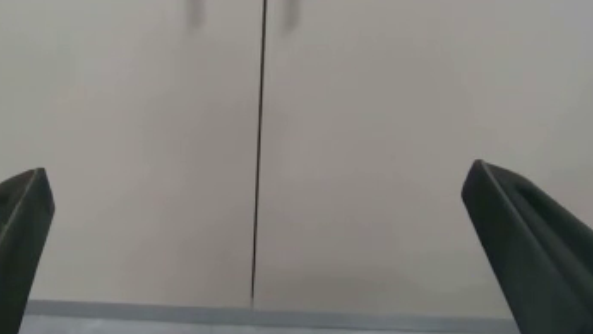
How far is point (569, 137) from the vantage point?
1.902 ft

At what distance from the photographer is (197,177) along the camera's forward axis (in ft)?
1.947

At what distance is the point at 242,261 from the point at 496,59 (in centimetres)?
35.4

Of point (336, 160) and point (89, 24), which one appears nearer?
point (89, 24)

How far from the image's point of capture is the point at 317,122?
55.7 centimetres

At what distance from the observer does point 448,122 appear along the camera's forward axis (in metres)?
0.564

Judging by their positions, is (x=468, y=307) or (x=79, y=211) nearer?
(x=79, y=211)

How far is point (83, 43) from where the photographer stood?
489 millimetres

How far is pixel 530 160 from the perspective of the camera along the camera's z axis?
59.7 centimetres

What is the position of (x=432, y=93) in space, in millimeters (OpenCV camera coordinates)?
(121, -66, 542)

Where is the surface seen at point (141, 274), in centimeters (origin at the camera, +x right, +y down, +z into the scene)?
(-20.0, 13.8, 68.8)

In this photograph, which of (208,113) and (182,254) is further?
(182,254)

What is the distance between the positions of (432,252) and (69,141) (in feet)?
1.410

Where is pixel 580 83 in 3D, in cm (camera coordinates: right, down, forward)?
(24.8, -7.3, 54.2)

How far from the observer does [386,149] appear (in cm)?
58.2

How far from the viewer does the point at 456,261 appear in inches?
27.20

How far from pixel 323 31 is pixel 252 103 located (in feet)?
0.310

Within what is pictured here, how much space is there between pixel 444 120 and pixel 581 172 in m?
0.161

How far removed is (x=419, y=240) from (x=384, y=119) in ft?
0.588

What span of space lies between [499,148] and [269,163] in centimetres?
22.7

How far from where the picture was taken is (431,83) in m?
0.536

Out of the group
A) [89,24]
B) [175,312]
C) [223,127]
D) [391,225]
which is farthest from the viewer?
[175,312]

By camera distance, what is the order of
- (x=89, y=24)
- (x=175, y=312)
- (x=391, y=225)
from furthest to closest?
(x=175, y=312) > (x=391, y=225) > (x=89, y=24)
